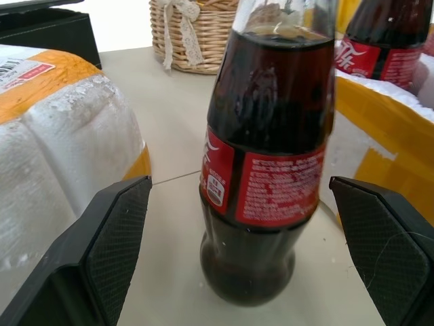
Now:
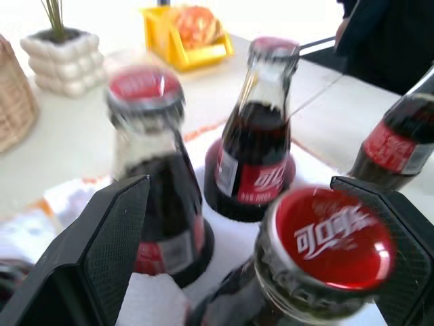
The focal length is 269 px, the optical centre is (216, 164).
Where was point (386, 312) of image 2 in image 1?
on the gripper
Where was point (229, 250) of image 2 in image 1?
out of view
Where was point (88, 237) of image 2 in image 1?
on the gripper
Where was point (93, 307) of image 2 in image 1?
on the gripper
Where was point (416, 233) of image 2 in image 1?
on the gripper
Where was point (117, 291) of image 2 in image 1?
on the gripper
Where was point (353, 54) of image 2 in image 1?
out of view
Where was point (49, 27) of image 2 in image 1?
out of view
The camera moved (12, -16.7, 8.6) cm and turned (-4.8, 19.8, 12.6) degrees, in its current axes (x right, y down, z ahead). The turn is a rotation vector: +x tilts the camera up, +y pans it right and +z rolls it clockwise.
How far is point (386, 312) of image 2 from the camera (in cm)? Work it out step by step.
Match in image 1: it moves with the camera, so can't triangulate
Estimated depth ~ 7.1 cm
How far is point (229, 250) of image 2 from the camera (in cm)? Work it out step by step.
Match in image 1: out of view, so can't triangulate
Estimated depth ~ 18.4 cm
